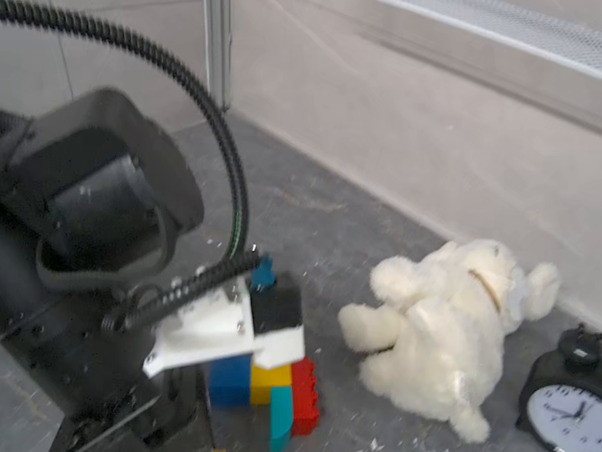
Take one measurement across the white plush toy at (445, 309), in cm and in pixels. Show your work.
Actual size ≈ 19.9 cm
Edge pixels: (397, 406), (480, 240)
Apparent size = √((480 − 397)² + (406 − 240)²) = 186 px
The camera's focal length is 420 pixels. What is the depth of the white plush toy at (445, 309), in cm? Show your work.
Distance from the camera = focal length × actual size ÷ apparent size = 420 × 19.9 ÷ 186 = 44.9 cm
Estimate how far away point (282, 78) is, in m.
0.767
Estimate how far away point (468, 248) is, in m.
0.491
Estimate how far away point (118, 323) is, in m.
0.210
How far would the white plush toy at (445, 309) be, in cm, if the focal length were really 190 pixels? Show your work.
Distance from the camera = focal length × actual size ÷ apparent size = 190 × 19.9 ÷ 186 = 20.3 cm
